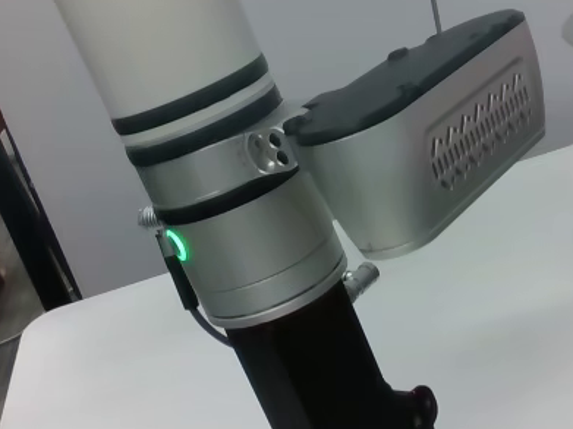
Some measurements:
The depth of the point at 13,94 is 76 centimeters.
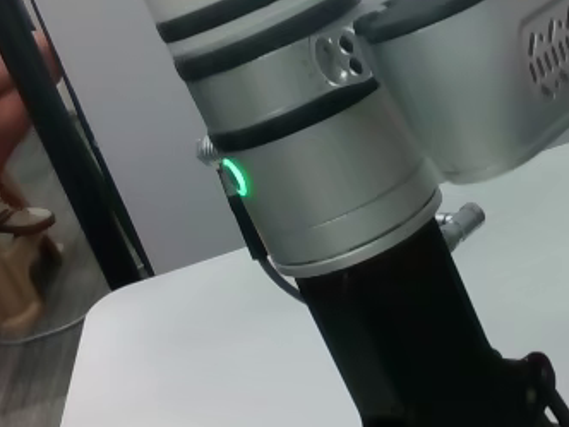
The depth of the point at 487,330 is 52 centimeters.
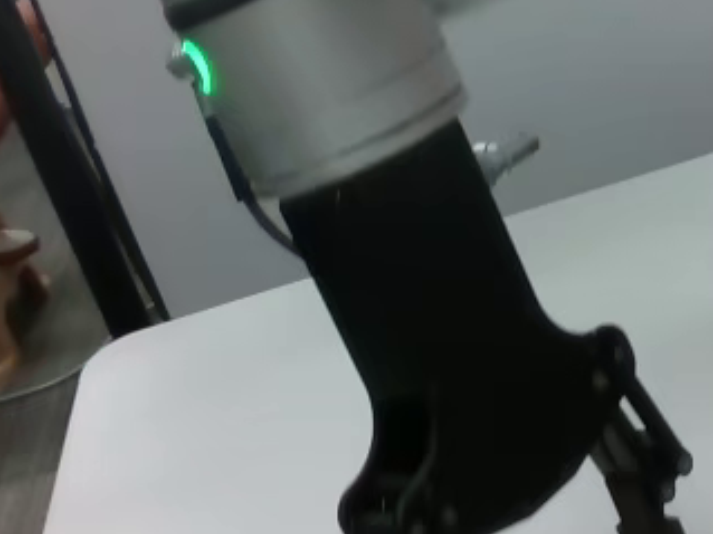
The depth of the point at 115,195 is 82 centimeters.
